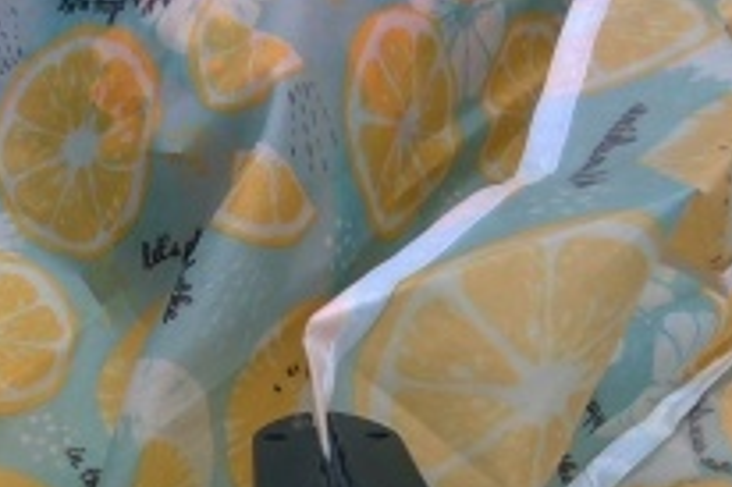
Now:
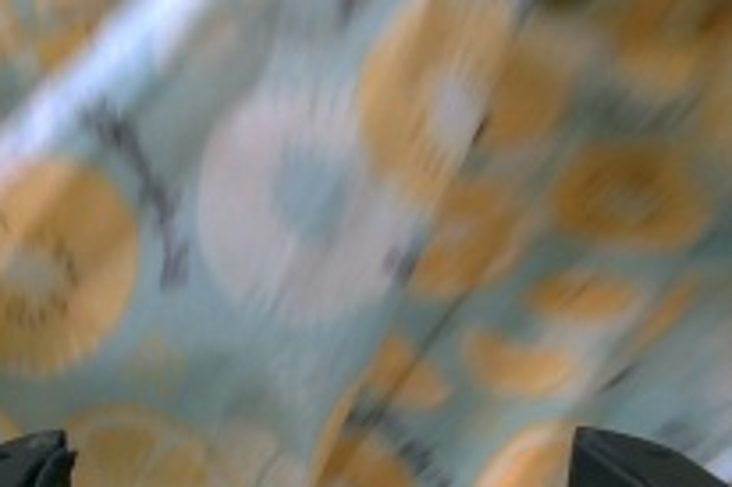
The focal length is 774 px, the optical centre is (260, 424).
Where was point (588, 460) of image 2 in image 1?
on the gripper
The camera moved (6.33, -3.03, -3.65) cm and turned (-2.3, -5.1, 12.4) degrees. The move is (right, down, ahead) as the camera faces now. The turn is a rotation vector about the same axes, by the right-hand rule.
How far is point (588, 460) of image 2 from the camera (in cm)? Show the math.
In image 1: it moves with the camera, so can't triangulate
Estimated depth ≈ 9.3 cm
